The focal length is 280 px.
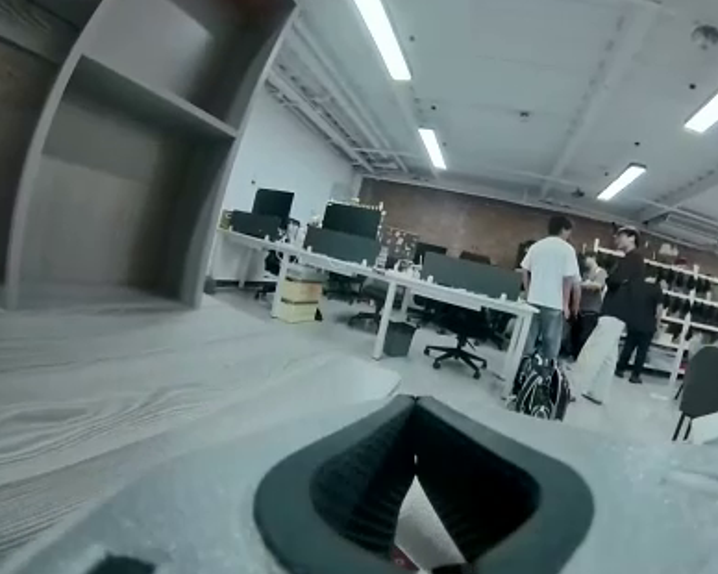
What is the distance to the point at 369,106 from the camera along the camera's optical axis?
3.410 meters

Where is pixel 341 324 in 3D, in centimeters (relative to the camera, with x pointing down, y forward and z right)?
(46.0, 342.0, -21.7)

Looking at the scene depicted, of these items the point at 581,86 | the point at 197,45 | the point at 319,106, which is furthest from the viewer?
the point at 319,106

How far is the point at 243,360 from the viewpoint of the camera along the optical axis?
0.999 feet

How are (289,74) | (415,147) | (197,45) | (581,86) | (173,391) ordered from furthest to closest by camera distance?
(415,147)
(289,74)
(581,86)
(197,45)
(173,391)

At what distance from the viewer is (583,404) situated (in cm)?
204.0

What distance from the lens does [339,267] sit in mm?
2637

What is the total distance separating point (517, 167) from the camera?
147.73 inches

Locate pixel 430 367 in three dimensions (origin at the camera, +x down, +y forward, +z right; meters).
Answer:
(0.776, 2.553, 0.656)

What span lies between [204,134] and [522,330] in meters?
2.264

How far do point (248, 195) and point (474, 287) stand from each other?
10.545 ft

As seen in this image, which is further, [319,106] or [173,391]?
[319,106]

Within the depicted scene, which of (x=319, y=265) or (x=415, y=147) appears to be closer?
(x=319, y=265)

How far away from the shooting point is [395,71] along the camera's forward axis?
1.982 m

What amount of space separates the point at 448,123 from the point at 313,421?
4037 millimetres

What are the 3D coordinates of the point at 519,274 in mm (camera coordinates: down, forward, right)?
(-78, 1920, 1226)

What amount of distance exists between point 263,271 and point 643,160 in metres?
5.677

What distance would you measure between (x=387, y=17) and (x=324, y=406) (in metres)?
2.242

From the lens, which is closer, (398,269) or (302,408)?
(302,408)

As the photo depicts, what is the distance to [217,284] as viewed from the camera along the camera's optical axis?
12.408 feet

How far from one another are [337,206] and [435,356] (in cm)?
187.9

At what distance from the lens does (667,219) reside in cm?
284.1

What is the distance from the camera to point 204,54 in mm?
383
